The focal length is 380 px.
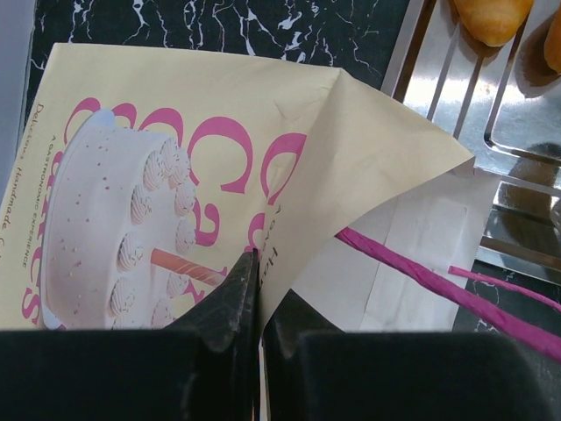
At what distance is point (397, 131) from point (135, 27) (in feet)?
1.090

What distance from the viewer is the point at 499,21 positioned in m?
0.276

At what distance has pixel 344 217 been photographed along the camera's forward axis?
101 mm

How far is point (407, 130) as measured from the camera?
0.116 meters

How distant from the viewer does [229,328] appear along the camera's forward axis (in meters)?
0.078

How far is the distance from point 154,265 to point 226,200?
0.141 feet

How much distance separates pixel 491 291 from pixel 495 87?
15.5 centimetres

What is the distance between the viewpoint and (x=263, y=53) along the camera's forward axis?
0.332 m

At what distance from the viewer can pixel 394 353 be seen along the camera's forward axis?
34 mm

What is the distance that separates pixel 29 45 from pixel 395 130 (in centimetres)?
41.8

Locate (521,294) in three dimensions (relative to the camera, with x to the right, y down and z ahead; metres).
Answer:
(0.175, 0.061, 0.280)

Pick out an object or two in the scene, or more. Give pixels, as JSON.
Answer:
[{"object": "cream paper", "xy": [162, 149]}]

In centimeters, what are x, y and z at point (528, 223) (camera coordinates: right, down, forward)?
(18.1, 0.9, 28.3)

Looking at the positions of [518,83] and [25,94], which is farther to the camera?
[25,94]

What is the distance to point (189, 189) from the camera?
0.162m

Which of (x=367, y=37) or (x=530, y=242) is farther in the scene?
(x=367, y=37)

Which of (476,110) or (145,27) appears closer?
(476,110)

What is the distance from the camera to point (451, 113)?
0.299 m
